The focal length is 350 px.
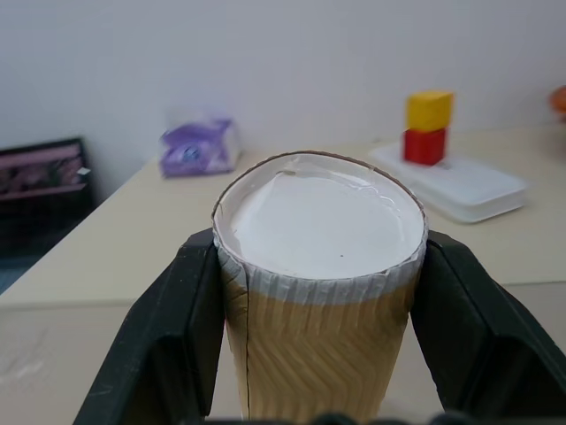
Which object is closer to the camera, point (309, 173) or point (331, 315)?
point (331, 315)

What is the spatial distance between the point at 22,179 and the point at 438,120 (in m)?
0.80

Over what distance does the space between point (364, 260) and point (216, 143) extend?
533mm

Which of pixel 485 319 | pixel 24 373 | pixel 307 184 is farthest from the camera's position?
pixel 24 373

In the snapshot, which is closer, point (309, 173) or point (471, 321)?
point (471, 321)

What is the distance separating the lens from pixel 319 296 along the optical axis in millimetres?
69

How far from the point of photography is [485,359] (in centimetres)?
6.2

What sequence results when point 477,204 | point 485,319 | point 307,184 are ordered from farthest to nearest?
point 477,204 → point 307,184 → point 485,319

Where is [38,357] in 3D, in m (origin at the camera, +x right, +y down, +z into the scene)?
(-0.198, 0.116, 0.279)

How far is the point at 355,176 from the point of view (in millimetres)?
107

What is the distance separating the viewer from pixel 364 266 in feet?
0.24

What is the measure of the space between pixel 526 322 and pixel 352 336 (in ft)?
0.11

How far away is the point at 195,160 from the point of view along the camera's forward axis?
58.3 centimetres

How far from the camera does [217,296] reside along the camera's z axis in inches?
3.23

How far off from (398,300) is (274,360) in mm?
31

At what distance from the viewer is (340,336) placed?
7.5 cm

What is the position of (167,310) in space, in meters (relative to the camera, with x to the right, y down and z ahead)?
(-0.021, 0.018, 0.064)

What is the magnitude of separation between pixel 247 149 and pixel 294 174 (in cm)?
57.3

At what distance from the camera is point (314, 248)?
77mm

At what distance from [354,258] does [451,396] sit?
33mm

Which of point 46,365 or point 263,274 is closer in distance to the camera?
point 263,274

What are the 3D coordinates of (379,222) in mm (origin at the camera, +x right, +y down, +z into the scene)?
(24, 2, 88)

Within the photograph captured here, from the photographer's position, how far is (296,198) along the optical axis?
0.321 feet
